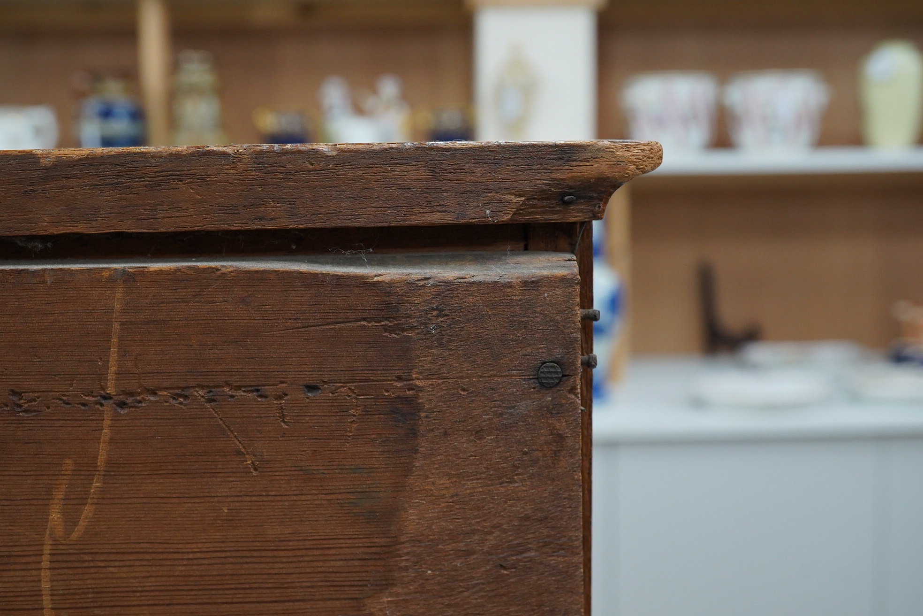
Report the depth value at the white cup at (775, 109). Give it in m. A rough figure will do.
approximately 1.7 m

